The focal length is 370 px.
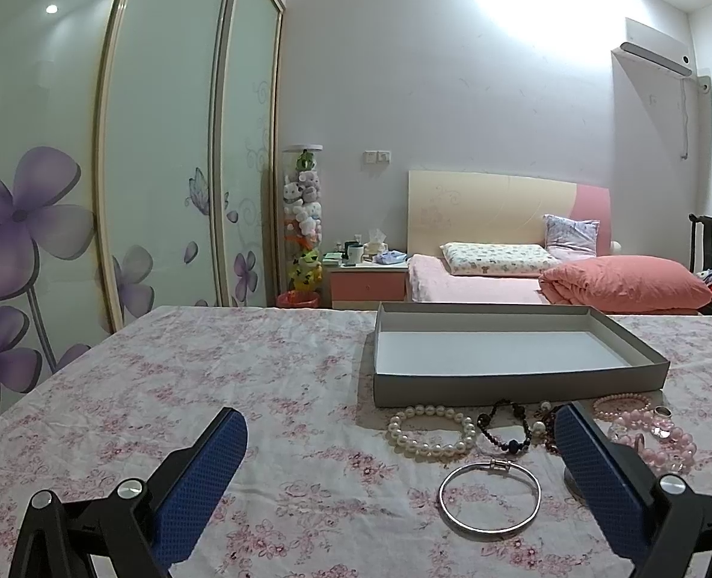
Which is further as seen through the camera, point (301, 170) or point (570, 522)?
point (301, 170)

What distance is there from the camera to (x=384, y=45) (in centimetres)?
210.7

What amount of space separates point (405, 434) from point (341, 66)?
2477 mm

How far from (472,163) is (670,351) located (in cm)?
211.7

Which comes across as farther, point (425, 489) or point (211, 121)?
point (211, 121)

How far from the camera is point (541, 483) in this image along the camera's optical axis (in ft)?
0.696

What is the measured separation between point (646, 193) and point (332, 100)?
244.2cm

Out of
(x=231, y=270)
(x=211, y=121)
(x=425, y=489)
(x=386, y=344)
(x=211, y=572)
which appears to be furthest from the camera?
(x=231, y=270)

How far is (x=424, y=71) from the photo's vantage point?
7.006 feet

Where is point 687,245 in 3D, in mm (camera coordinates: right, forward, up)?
(2786, 2206, 413)

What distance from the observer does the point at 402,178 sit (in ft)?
7.625

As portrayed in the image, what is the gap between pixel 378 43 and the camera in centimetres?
210.5

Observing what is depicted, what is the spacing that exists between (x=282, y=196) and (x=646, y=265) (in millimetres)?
2060

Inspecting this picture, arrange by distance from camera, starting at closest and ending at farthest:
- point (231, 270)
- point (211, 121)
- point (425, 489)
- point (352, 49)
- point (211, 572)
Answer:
point (211, 572)
point (425, 489)
point (211, 121)
point (231, 270)
point (352, 49)

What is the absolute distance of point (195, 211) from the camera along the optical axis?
1427 mm

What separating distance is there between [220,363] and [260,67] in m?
2.105

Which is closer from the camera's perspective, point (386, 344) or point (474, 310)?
point (386, 344)

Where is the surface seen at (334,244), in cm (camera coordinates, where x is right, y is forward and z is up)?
(-14.8, 246.0, 29.7)

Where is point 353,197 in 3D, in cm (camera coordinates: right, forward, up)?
(-2.5, 237.7, 59.8)

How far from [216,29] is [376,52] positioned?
1188mm

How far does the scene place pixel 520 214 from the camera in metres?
2.236

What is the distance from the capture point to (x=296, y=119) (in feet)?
7.448

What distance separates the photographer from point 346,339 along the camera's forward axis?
18.75 inches
